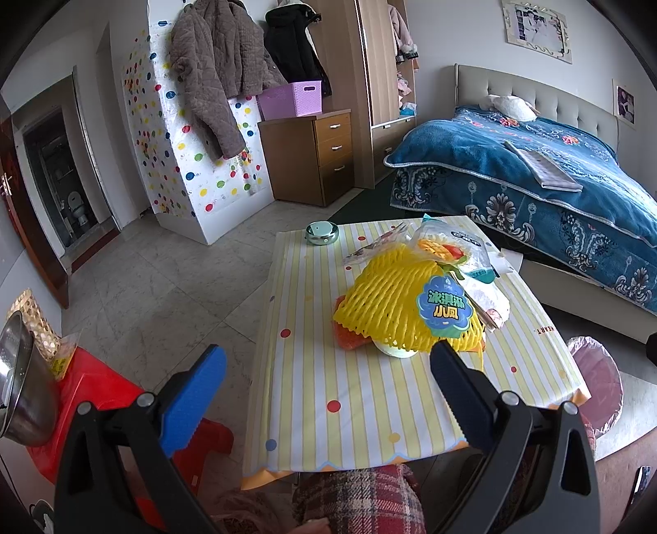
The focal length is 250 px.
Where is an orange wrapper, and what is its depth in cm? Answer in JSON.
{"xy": [347, 339], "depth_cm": 30.7}
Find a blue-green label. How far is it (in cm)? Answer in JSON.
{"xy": [444, 306], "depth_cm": 23.1}
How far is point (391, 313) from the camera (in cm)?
24.6
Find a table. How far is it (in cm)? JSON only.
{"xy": [370, 415], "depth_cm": 24.4}
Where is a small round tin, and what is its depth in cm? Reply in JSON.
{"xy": [322, 233], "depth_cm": 49.6}
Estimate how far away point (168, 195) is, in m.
1.338
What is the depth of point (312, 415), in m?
0.252
